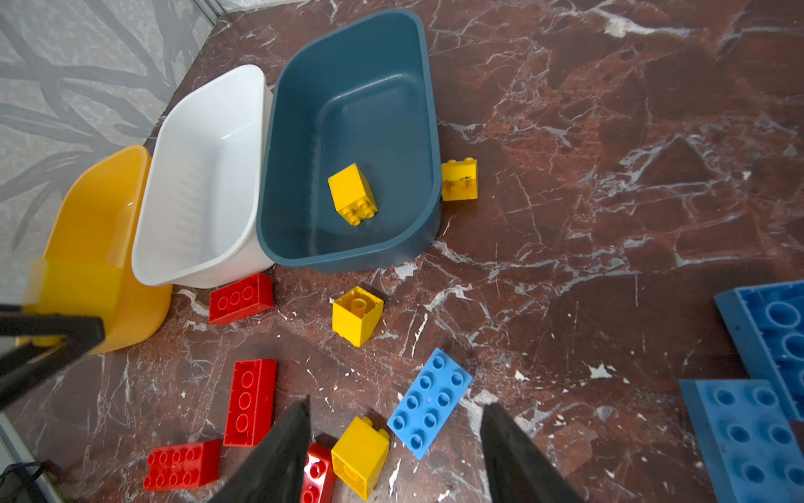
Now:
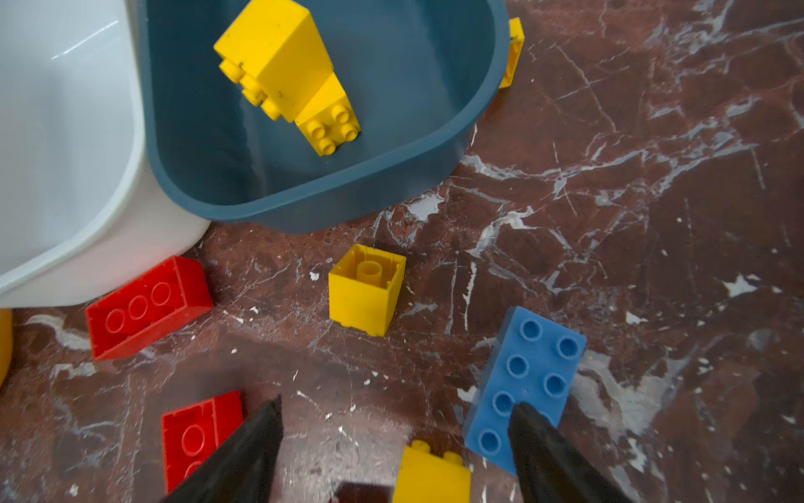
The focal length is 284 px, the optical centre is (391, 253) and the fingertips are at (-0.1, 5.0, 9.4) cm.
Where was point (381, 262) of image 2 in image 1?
[367, 301]
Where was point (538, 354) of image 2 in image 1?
[438, 379]
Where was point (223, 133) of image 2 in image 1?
[297, 207]
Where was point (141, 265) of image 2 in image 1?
[241, 274]
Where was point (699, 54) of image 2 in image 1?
[615, 197]
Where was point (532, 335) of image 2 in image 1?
[438, 366]
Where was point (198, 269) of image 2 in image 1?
[269, 282]
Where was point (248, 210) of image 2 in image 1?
[295, 264]
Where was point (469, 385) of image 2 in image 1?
[405, 392]
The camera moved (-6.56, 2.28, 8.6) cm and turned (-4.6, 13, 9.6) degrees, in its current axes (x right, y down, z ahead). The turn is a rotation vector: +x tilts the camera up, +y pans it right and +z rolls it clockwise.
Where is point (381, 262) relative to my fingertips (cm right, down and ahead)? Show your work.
Same point in image 1: (367, 301)
Lens distortion: small
With the camera's turn undone = (367, 301) rotated by (4.6, -13, -9.6) degrees = (307, 288)
Disparity in x = 307 - 381 = -74 px
Pixels from centre = 307 - 391 = -84 px
Depth = (focal length · move right - pixels from centre · move ahead) / disparity = (284 · (-6.56) - (-84) · 8.6) / (-74) = (-1863.04 - (-722.4)) / (-74) = -1140.64 / (-74) = 15.4 cm
Right of the camera = (x - centre x) · depth / focal length = (381 - 391) · 15.4 / 284 = -0.5 cm
Down from the camera = (y - centre y) · depth / focal length = (262 - 253) · 15.4 / 284 = 0.5 cm
From the fingertips = (right, down, depth) - fingertips = (-0.5, 0.5, 15.4) - (-0.1, 5.0, 9.4) = (-0.4, -4.5, 6.0) cm
If I closed now, would that point be between the fingertips? no
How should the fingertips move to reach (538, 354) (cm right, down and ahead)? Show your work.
Same point in image 1: (438, 379)
Lens distortion: small
With the camera's turn undone = (438, 379) rotated by (4.6, -13, -9.6) degrees = (390, 347)
Disparity in x = 390 - 538 = -148 px
Pixels from centre = 390 - 391 = -1 px
Depth = (focal length · move right - pixels from centre · move ahead) / disparity = (284 · (-6.56) - (-1) · 8.6) / (-148) = (-1863.04 - (-8.6)) / (-148) = -1854.44 / (-148) = 12.5 cm
Right of the camera ≈ 6.5 cm
Down from the camera ≈ 4.2 cm
From the fingertips = (right, down, depth) - fingertips = (6.5, 4.2, 12.5) - (-0.1, 5.0, 9.4) = (6.6, -0.8, 3.1) cm
If I closed now, would that point be between the fingertips? no
